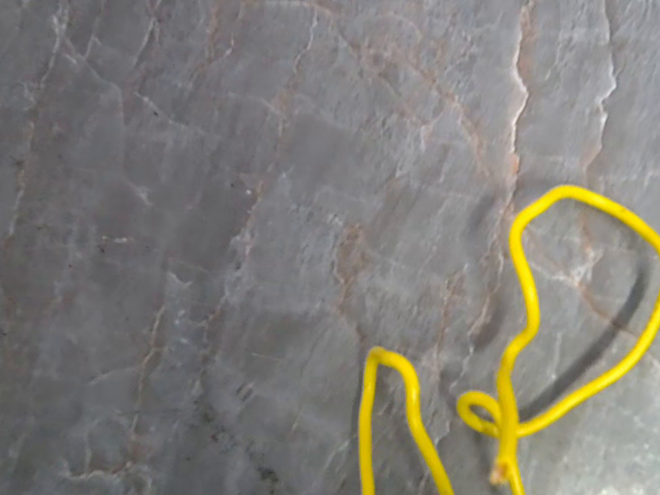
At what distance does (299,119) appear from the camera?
0.134 meters

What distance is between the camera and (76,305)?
0.434ft

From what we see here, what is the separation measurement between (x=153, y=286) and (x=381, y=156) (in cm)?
6.3

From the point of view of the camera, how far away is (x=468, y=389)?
11.2cm

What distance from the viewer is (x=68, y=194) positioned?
0.456 feet

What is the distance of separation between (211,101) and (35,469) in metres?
0.093

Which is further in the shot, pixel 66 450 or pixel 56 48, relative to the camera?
pixel 56 48

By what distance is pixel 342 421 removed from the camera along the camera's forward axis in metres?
0.115

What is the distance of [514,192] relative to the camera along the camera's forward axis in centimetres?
12.1

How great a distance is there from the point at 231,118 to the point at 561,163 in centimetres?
8.2

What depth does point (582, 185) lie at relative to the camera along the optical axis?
0.119m

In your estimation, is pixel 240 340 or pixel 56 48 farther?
pixel 56 48

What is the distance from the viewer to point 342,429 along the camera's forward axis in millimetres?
115

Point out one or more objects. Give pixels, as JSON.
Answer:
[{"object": "thin yellow cable", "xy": [365, 472]}]

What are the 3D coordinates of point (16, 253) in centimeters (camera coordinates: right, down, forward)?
(-7.5, 0.3, 13.8)

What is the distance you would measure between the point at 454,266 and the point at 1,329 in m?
0.110

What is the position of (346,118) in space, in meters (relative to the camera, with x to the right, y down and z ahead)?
(0.005, -0.029, 0.132)
